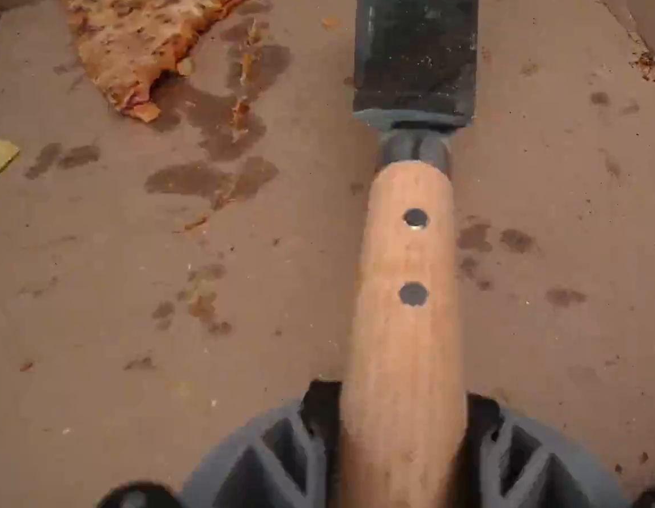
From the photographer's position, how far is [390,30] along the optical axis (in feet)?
0.66

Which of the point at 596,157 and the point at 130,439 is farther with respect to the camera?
the point at 596,157

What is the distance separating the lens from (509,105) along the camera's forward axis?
0.27 m

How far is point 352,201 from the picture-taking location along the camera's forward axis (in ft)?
0.80

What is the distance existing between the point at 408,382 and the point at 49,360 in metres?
0.17

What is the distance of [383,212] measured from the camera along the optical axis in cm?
14.8

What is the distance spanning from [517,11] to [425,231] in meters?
0.24

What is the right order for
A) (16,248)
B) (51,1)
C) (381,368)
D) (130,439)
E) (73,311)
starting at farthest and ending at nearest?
(51,1)
(16,248)
(73,311)
(130,439)
(381,368)

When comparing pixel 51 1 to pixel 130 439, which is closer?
pixel 130 439

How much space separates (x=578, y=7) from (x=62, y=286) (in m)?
0.32

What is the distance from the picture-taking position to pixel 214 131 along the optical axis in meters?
0.28

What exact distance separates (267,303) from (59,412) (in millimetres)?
88

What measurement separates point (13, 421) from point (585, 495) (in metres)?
0.21

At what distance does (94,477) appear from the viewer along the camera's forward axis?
192mm

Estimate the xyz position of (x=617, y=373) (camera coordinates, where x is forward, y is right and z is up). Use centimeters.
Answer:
(18.0, 10.1, -4.3)

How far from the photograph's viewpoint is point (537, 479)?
82 millimetres

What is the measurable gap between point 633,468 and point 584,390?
3.0 cm

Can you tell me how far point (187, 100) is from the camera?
11.90 inches

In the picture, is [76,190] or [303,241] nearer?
[303,241]

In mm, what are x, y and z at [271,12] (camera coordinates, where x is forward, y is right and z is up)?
(344, -37, 151)

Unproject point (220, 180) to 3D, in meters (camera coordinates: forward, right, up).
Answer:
(0.264, -0.051, 0.035)

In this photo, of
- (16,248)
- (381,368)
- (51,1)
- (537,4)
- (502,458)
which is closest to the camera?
(502,458)

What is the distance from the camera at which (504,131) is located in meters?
0.26
